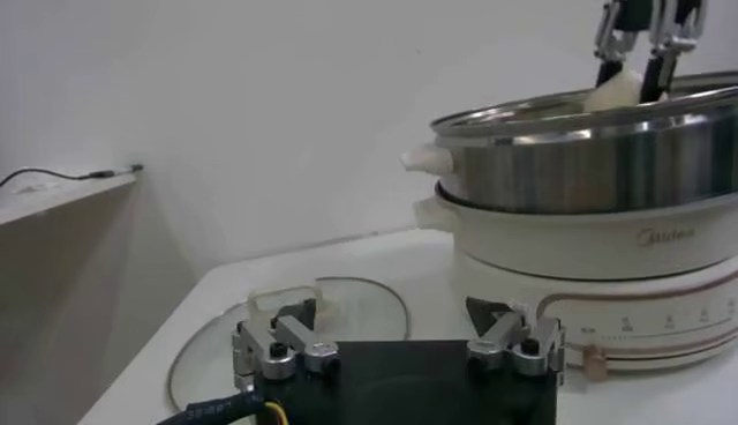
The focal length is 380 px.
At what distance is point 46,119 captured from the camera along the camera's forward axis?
2.226ft

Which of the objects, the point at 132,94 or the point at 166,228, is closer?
the point at 132,94

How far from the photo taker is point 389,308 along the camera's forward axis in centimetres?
49.0

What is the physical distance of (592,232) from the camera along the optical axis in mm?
278

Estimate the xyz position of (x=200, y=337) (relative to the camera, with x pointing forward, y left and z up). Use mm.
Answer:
(498, 228, -160)

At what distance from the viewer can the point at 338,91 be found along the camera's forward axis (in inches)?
27.00

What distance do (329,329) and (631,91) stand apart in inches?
16.61

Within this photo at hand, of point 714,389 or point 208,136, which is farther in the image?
point 208,136

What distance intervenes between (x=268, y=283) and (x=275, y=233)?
0.150m

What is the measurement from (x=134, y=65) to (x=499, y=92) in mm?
657

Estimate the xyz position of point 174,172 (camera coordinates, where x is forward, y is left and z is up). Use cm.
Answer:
(71.4, 37.5, 8.2)

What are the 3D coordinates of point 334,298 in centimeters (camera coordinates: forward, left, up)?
(53.7, 5.3, -11.6)

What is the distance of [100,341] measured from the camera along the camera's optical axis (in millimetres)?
802

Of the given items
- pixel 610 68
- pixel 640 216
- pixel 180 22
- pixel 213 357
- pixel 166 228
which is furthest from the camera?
pixel 166 228

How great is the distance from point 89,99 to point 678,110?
83.8 cm

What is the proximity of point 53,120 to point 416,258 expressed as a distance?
0.697 m

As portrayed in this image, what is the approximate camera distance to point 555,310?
0.313 m

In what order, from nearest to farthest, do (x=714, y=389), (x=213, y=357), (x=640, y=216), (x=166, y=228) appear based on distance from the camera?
(x=640, y=216)
(x=714, y=389)
(x=213, y=357)
(x=166, y=228)

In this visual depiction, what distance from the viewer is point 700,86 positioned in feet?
1.263

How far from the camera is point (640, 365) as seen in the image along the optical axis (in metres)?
0.298

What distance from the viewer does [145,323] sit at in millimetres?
796

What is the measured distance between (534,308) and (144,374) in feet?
1.439

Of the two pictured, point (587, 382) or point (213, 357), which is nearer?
point (587, 382)
